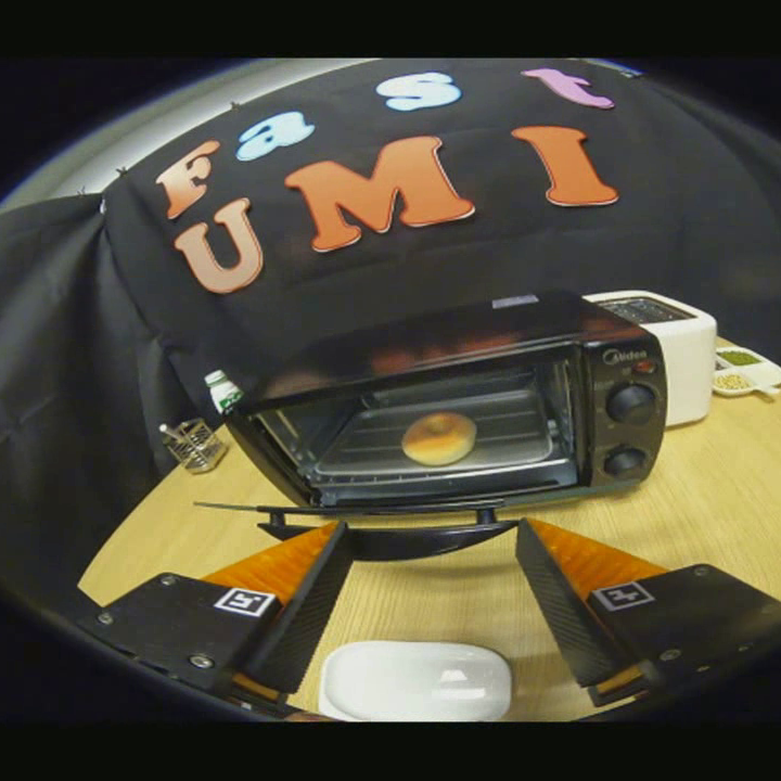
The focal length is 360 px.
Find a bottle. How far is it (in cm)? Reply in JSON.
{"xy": [223, 389], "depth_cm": 58.6}
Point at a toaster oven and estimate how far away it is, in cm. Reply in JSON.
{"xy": [466, 396], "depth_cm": 44.2}
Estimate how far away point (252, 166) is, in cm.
55.5
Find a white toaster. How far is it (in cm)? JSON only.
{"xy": [682, 351], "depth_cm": 29.7}
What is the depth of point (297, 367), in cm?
35.4
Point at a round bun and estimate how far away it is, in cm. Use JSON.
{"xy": [439, 437], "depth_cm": 32.8}
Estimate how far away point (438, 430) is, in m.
0.34
